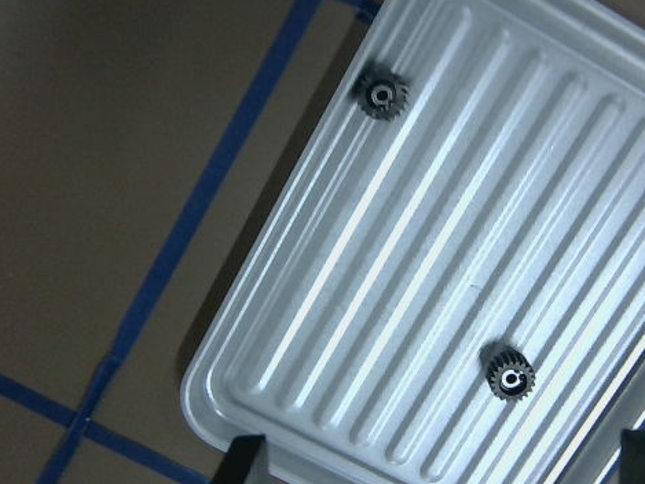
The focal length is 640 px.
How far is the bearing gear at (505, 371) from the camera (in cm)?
30.7
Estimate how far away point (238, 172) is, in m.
0.291
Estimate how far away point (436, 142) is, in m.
0.287
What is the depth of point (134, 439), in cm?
31.6
